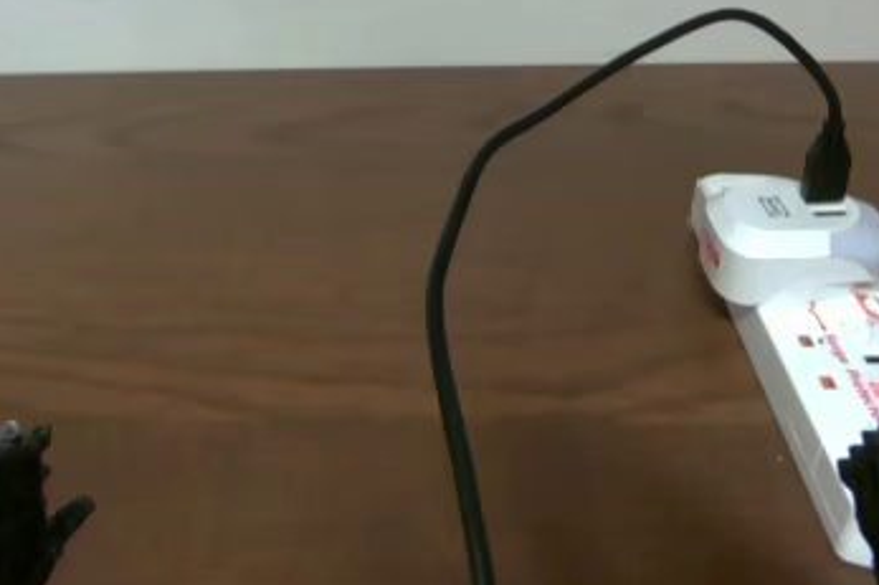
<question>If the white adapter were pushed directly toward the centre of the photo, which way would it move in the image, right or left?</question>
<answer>left</answer>
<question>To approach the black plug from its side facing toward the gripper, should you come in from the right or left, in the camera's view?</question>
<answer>left</answer>
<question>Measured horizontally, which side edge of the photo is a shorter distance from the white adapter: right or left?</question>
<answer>right</answer>
